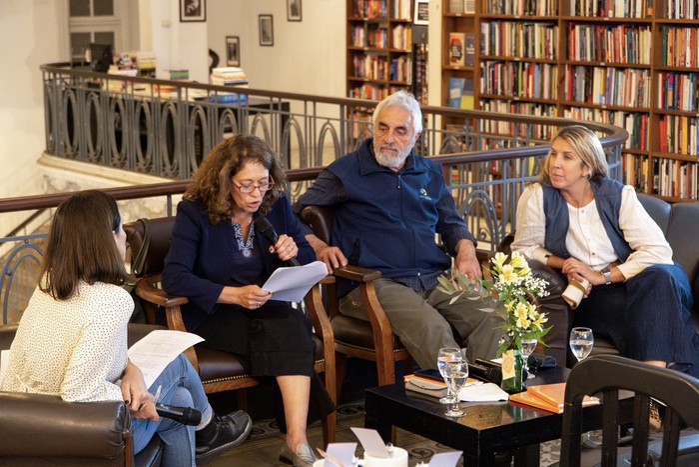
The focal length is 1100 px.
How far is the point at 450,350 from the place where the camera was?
2904 millimetres

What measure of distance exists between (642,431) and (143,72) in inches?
362

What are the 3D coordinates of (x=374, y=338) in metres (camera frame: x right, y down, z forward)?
(0.09, 0.36, 3.82)

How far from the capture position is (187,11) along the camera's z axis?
10.8 meters

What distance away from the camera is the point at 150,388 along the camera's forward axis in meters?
2.92

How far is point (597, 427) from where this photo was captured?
116 inches

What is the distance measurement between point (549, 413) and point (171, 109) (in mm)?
6991

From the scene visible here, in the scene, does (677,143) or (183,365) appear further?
(677,143)

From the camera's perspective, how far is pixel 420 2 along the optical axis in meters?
9.70

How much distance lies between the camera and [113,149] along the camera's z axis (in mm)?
10055

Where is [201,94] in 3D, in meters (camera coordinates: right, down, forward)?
(-1.33, -1.25, 9.89)

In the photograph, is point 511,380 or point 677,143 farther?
point 677,143

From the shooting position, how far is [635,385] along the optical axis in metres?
1.91

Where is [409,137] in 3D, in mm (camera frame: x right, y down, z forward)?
(227, -361, 4133)

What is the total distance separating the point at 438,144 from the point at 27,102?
4.78 m

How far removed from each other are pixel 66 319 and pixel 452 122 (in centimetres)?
698

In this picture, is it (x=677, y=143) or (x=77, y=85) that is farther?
(x=77, y=85)

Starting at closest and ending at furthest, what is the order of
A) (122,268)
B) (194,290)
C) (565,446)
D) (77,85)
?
(565,446)
(122,268)
(194,290)
(77,85)

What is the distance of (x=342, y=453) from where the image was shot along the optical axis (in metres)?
2.02

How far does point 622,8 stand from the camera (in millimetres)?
8133

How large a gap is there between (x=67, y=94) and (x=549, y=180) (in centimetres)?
747

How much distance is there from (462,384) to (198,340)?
76cm

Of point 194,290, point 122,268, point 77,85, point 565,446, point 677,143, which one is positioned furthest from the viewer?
point 77,85
